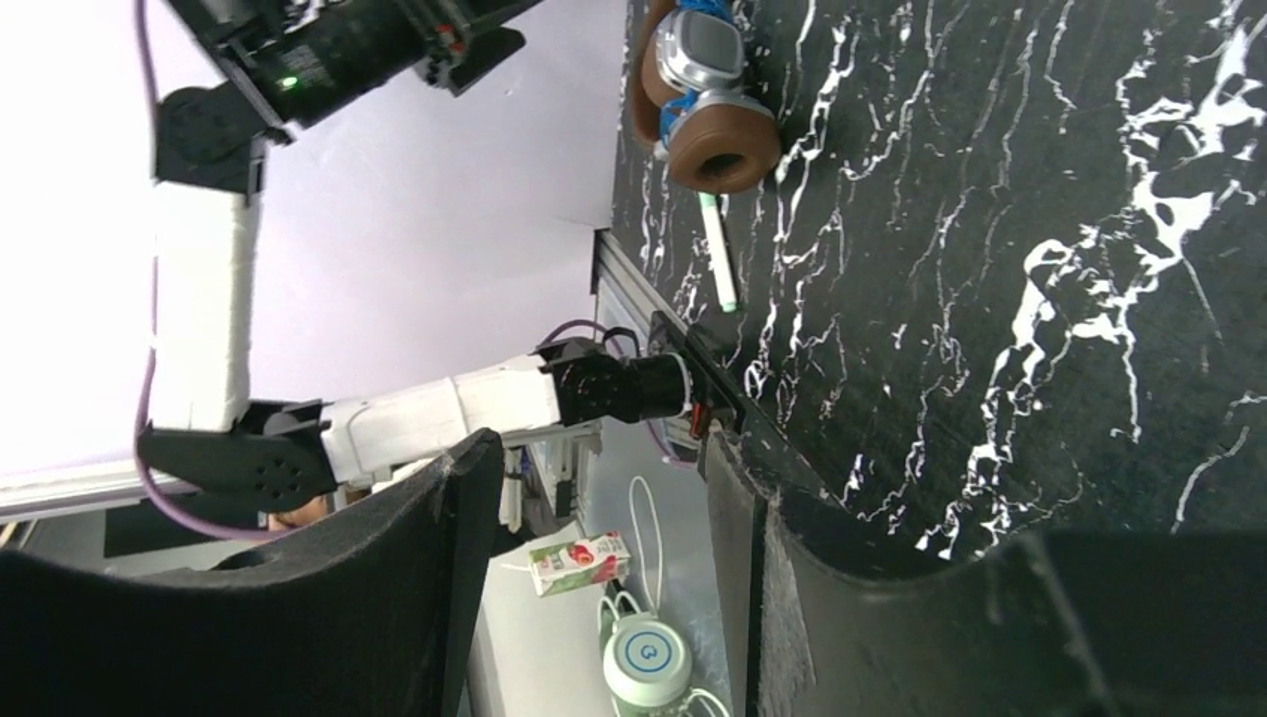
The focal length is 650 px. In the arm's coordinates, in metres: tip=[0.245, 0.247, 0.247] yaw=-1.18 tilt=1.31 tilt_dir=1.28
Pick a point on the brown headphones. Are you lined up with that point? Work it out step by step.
Brown headphones: pixel (719, 145)
Where the gripper would land if lowered straight down: (1232, 366)
Gap right in the image ≈ -0.278 m
Gap up in the image ≈ 0.100 m
Image right, in the arm's axes = (cos(yaw), sin(yaw)) = (cos(-1.18), sin(-1.18)) = (0.381, -0.925)
Image up, in the arm's axes = (-sin(yaw), cos(yaw)) = (0.925, 0.381)
Move = gap right * image right + gap up * image up = -0.278 * (0.381, -0.925) + 0.100 * (0.925, 0.381) = (-0.013, 0.295) m
Target = tip + move = (0.245, 0.247) + (-0.013, 0.295) = (0.232, 0.542) m
Distance to move = sqrt((-0.013)^2 + 0.295^2) = 0.295 m
Lined up (within 0.02 m)? 0.295 >= 0.02, so no
